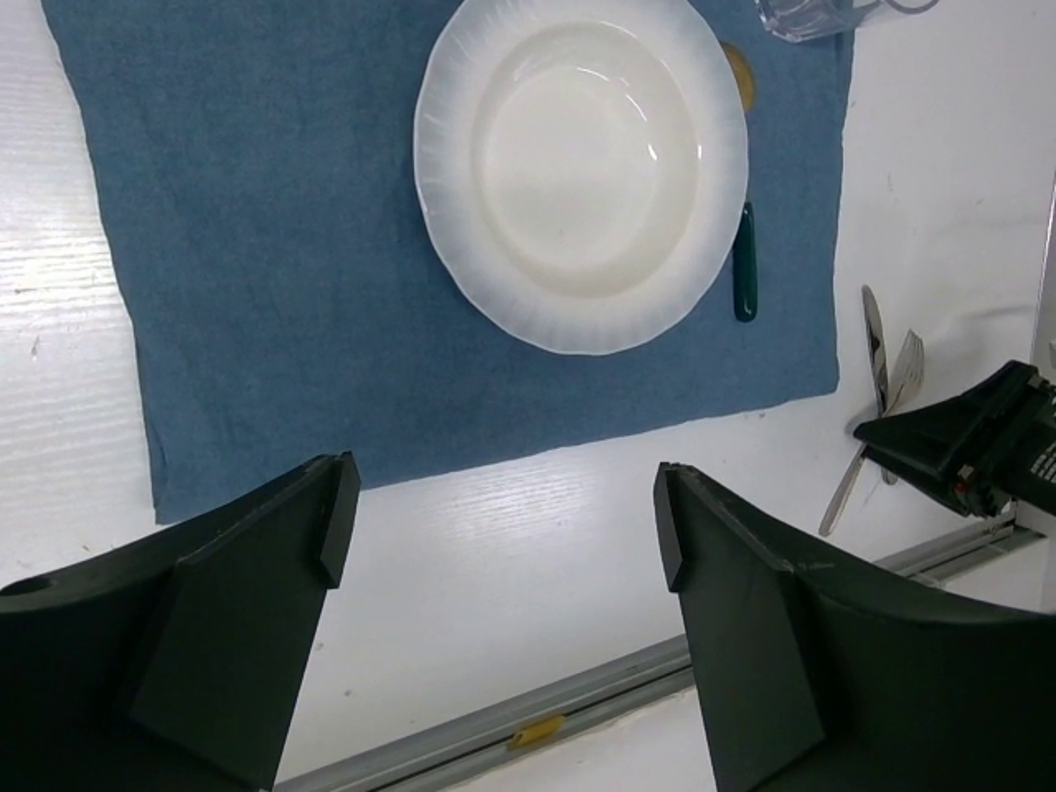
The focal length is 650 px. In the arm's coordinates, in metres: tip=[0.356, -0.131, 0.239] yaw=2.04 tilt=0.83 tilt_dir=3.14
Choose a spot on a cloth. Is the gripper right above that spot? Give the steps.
Cloth: at (306, 329)
Going straight down, the gripper lands at: (331, 370)
Gap right in the picture ≈ -0.013 m
Gap up in the picture ≈ 0.022 m
Picture right, in the arm's axes = (cos(yaw), sin(yaw)) = (cos(2.04), sin(2.04)) = (-0.452, 0.892)
Picture up, in the arm's axes = (-sin(yaw), cos(yaw)) = (-0.892, -0.452)
Move = gap right × picture right + gap up × picture up = -0.013 × (-0.452, 0.892) + 0.022 × (-0.892, -0.452) = (-0.014, -0.022) m
Goal = tip + move = (0.356, -0.131) + (-0.014, -0.022) = (0.342, -0.153) m
Length of the move = √((-0.014)² + (-0.022)²) = 0.026 m
Lined up (within 0.02 m)? 0.026 ≥ 0.02, so no
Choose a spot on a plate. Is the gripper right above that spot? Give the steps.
Plate: at (581, 136)
Going straight down, the gripper lands at: (331, 370)
Gap right in the picture ≈ 0.143 m
Gap up in the picture ≈ 0.132 m
Picture right, in the arm's axes = (cos(yaw), sin(yaw)) = (cos(2.04), sin(2.04)) = (-0.452, 0.892)
Picture up, in the arm's axes = (-sin(yaw), cos(yaw)) = (-0.892, -0.452)
Move = gap right × picture right + gap up × picture up = 0.143 × (-0.452, 0.892) + 0.132 × (-0.892, -0.452) = (-0.182, 0.068) m
Goal = tip + move = (0.356, -0.131) + (-0.182, 0.068) = (0.174, -0.063) m
Length of the move = √((-0.182)² + 0.068²) = 0.194 m
Lined up (within 0.02 m)? 0.194 ≥ 0.02, so no
